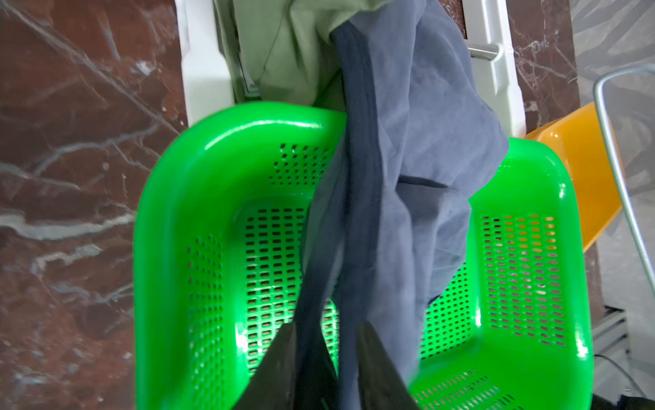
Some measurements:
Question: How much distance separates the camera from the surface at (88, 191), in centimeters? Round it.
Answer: Roughly 17 centimeters.

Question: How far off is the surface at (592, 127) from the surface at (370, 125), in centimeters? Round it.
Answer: Somewhere around 49 centimeters.

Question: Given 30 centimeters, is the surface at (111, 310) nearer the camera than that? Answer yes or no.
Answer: yes

